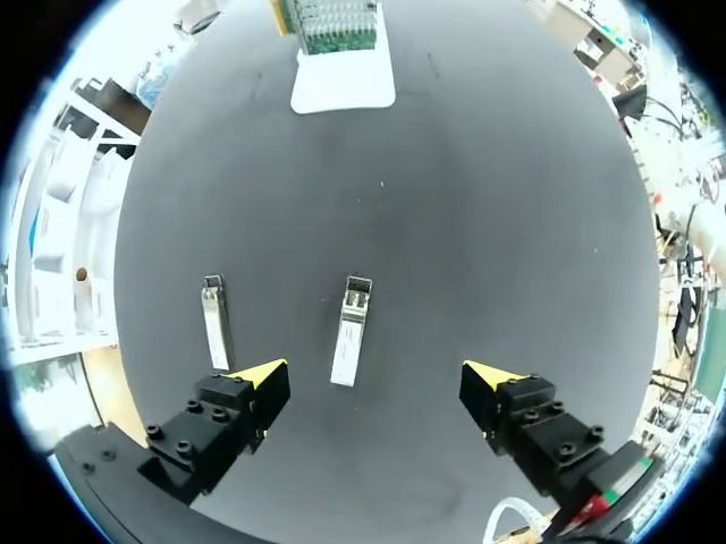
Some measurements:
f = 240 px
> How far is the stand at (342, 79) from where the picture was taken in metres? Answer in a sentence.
It's about 0.144 m away.
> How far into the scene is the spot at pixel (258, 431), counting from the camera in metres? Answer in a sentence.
The camera is 0.071 m from the spot at pixel (258, 431).
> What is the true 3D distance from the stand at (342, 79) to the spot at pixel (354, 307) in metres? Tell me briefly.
Looks like 0.178 m.
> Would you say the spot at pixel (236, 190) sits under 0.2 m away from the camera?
yes
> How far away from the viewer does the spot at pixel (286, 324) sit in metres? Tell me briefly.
Looks like 0.138 m.
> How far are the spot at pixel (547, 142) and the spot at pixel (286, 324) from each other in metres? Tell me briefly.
roughly 0.255 m
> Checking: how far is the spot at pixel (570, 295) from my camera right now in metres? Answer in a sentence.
Its depth is about 0.138 m.
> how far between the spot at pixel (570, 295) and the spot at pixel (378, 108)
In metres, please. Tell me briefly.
Close to 0.203 m.
